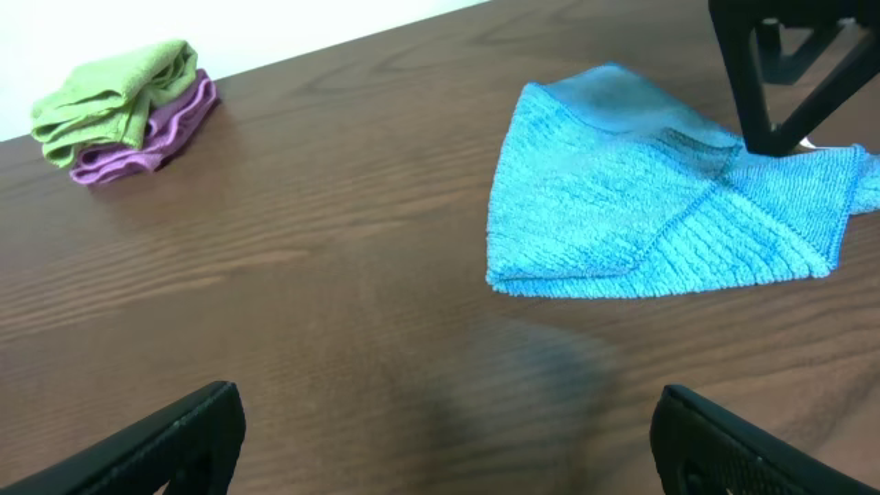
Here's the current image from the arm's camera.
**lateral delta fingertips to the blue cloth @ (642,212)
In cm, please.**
12.6 cm right

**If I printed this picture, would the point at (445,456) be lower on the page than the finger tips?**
yes

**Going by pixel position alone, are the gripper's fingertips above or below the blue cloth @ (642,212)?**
below

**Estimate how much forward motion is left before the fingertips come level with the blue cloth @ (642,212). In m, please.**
0.190 m

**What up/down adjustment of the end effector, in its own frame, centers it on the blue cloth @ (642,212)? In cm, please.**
3.0 cm down

